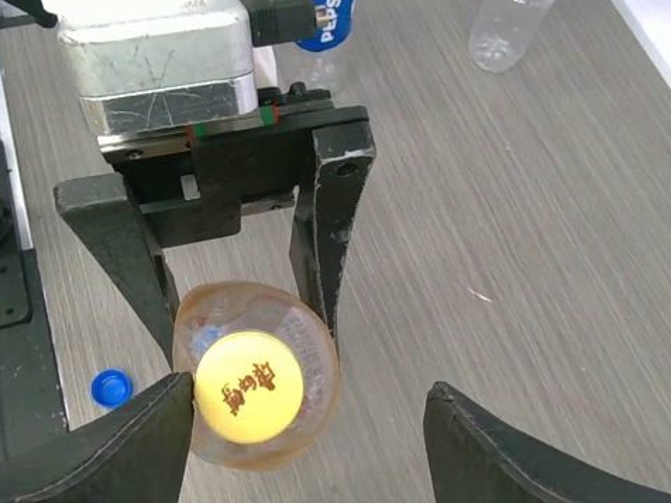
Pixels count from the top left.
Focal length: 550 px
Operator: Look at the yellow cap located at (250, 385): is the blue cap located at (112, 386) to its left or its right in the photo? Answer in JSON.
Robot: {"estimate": "left"}
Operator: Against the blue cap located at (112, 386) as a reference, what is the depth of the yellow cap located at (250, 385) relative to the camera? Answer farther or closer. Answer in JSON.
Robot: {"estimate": "closer"}
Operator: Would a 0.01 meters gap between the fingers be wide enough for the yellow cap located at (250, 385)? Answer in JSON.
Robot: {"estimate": false}
